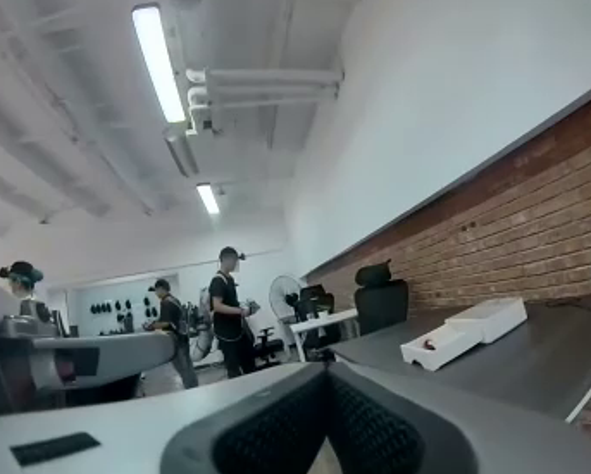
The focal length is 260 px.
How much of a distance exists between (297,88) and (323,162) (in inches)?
40.05

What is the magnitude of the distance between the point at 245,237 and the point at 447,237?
4.871m

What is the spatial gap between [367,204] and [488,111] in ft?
4.259

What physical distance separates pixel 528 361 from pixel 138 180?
17.705ft

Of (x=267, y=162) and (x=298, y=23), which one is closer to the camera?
(x=298, y=23)

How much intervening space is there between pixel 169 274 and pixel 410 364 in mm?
5719

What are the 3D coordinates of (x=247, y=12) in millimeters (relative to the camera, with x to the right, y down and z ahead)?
(-462, -1888, 1801)

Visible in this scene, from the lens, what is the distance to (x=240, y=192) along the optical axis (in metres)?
5.107

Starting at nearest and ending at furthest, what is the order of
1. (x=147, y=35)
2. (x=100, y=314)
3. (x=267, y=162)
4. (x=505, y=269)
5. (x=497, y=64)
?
1. (x=497, y=64)
2. (x=505, y=269)
3. (x=147, y=35)
4. (x=267, y=162)
5. (x=100, y=314)

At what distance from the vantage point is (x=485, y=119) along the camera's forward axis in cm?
88.6

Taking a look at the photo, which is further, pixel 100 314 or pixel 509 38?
pixel 100 314

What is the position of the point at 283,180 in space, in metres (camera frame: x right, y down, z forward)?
(-0.236, -1.065, 4.814)

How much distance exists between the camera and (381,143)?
5.713ft

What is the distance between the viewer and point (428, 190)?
1.355 m

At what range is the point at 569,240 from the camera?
701 millimetres

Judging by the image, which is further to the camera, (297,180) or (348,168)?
(297,180)

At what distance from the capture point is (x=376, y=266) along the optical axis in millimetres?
1848

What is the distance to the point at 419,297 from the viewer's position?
180.6 centimetres

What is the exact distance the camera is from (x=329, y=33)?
196.6 centimetres

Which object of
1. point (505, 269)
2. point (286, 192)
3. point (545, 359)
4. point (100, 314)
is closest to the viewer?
point (545, 359)

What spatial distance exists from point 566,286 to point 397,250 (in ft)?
4.372

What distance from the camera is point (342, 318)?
8.590 feet

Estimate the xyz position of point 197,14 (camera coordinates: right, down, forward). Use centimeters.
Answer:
(-87.4, -183.5, 173.7)
